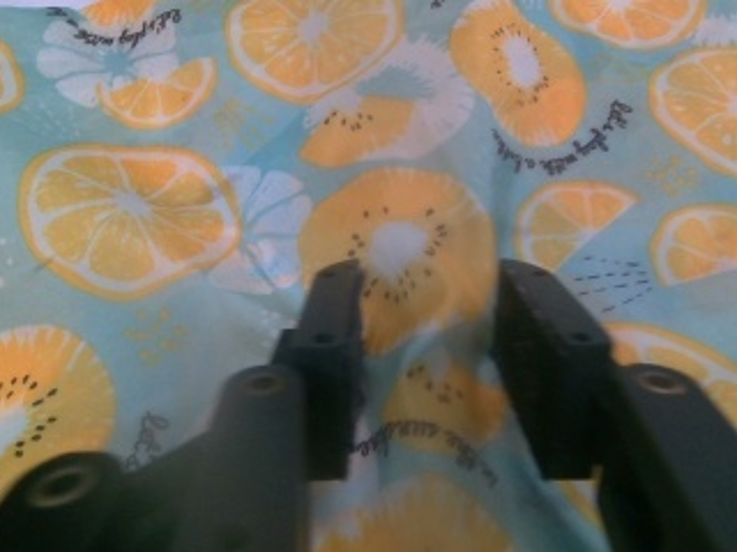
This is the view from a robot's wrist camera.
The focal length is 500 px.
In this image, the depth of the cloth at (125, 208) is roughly 0.13 m.
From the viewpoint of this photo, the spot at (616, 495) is 0.07 m away.
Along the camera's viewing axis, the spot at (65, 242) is 0.12 m out.
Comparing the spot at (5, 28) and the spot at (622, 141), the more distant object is the spot at (5, 28).
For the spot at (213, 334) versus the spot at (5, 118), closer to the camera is the spot at (213, 334).
